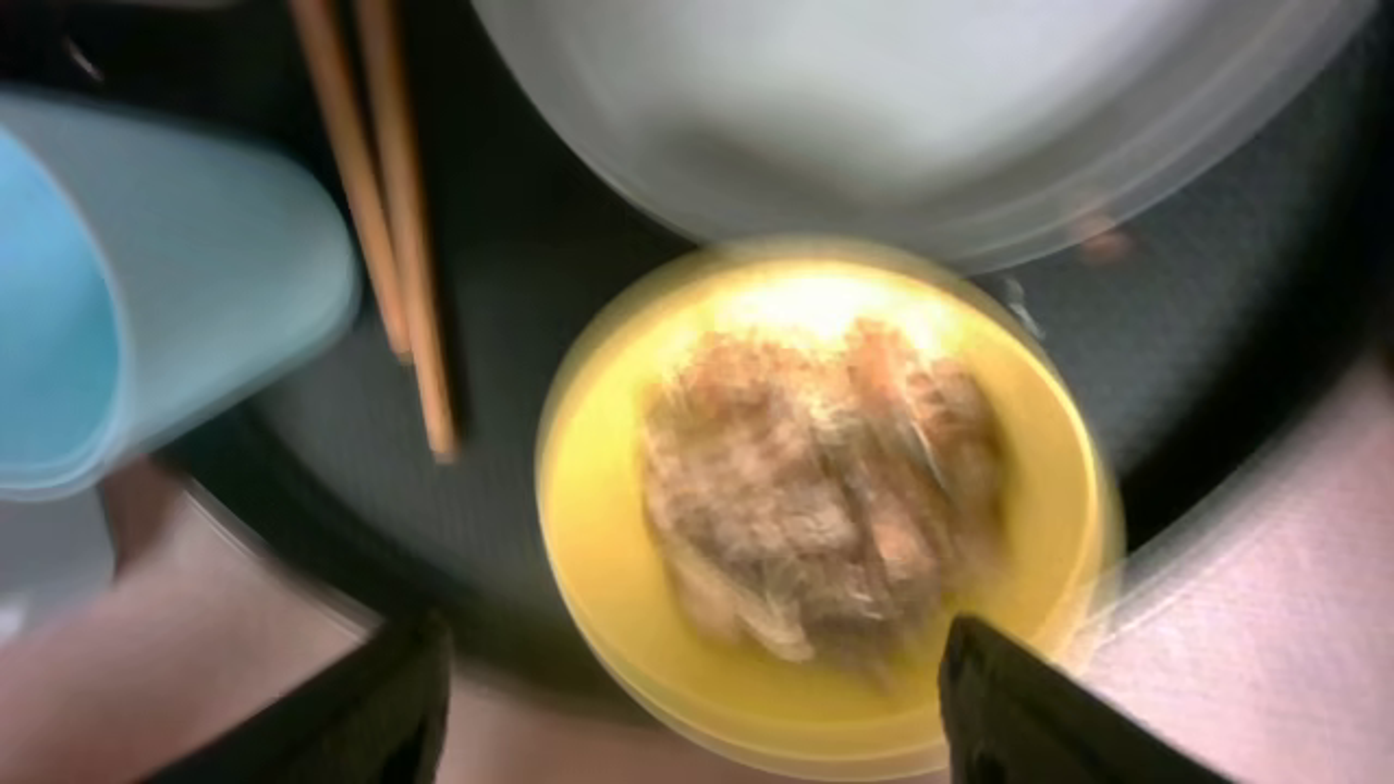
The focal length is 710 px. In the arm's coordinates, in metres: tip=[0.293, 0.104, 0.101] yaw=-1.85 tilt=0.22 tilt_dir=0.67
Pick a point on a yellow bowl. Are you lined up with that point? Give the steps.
Yellow bowl: pixel (600, 471)
Where the gripper would land: (756, 428)
Offset right in the picture ≈ -0.037 m
Offset up in the picture ≈ -0.009 m
Picture right, in the arm's axes = (cos(yaw), sin(yaw)) = (cos(-1.85), sin(-1.85)) = (-0.276, -0.961)
Picture up, in the arm's axes = (-sin(yaw), cos(yaw)) = (0.961, -0.276)
Move = offset right × picture right + offset up × picture up = -0.037 × (-0.276, -0.961) + (-0.009) × (0.961, -0.276) = (0.002, 0.038) m
New position = tip + move = (0.293, 0.104) + (0.002, 0.038) = (0.295, 0.142) m
Distance to move = √(0.002² + 0.038²) = 0.038 m
Lined up (within 0.02 m)? 0.038 ≥ 0.02, so no
